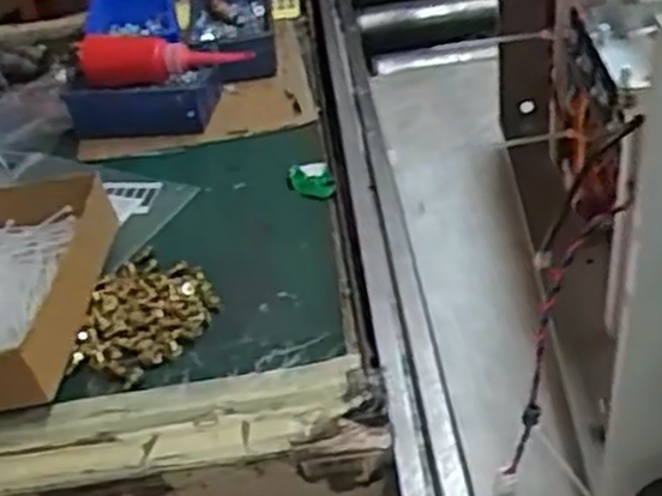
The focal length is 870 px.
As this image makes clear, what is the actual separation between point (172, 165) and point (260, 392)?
13.17 inches

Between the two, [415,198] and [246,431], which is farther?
[415,198]

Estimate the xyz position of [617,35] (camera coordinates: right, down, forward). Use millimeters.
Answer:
(144, -107, 433)

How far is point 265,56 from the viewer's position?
956mm

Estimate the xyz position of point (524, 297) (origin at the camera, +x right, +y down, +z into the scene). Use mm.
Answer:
(142, 36, 634)

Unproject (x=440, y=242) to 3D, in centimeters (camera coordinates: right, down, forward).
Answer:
(9.2, -0.5, 73.2)

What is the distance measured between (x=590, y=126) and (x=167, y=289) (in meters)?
0.344

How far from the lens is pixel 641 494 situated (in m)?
0.430

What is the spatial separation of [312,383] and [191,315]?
0.378ft

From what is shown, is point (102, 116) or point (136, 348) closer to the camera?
point (136, 348)

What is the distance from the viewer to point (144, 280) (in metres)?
0.675

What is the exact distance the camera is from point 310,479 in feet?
1.827

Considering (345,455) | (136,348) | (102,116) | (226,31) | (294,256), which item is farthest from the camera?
(226,31)

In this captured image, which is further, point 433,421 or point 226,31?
point 226,31

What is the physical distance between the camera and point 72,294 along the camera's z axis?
0.647 meters

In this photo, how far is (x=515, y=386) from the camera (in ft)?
1.882

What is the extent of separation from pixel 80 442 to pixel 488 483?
26.0 centimetres

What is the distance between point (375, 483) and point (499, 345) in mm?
126

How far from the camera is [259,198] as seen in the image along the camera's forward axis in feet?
2.575

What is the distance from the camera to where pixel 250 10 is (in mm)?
1030

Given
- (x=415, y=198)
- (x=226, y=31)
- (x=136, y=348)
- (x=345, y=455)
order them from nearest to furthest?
(x=345, y=455)
(x=136, y=348)
(x=415, y=198)
(x=226, y=31)

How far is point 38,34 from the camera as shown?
1172mm

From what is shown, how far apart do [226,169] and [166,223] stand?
0.310ft
